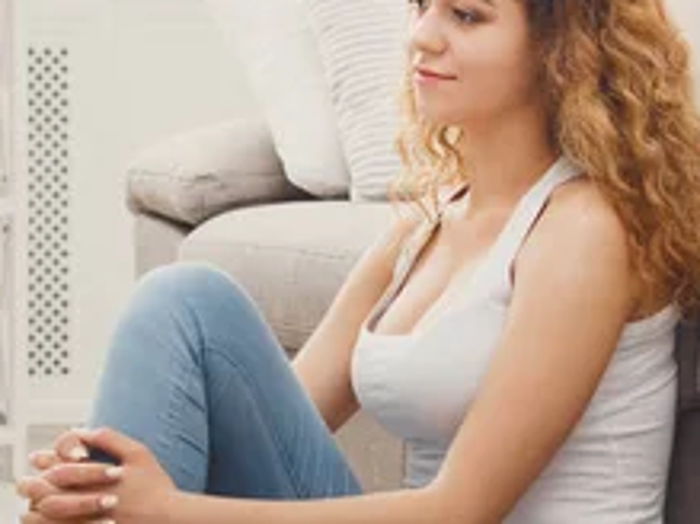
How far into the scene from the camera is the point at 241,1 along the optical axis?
11.9 ft

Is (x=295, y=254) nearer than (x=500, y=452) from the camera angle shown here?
No

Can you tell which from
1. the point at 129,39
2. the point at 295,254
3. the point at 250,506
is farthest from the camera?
the point at 129,39

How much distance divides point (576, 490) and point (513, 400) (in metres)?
0.18

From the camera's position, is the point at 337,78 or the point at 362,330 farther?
the point at 337,78

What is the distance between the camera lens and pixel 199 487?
6.49ft

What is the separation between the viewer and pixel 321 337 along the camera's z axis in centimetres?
222

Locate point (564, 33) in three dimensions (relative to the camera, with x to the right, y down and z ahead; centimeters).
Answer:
(17, -19, 200)

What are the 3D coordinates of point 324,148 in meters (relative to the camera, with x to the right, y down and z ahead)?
(-0.04, -0.16, 3.41)

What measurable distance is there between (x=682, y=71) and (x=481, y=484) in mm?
423

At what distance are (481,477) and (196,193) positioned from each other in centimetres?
163

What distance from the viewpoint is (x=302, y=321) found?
9.67ft

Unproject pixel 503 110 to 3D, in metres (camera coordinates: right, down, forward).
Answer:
(0.13, -0.13, 2.03)

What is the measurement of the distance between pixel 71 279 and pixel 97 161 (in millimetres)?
224

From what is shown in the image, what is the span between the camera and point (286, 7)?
11.7ft

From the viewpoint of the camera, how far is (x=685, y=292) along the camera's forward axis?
2.12 metres

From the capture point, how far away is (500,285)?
1.97 m

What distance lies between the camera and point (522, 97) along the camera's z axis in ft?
6.66

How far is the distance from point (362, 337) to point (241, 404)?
0.47ft

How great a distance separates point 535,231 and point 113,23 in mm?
2573

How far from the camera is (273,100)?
11.4 ft

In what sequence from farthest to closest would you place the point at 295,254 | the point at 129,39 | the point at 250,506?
1. the point at 129,39
2. the point at 295,254
3. the point at 250,506

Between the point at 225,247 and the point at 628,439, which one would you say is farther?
the point at 225,247
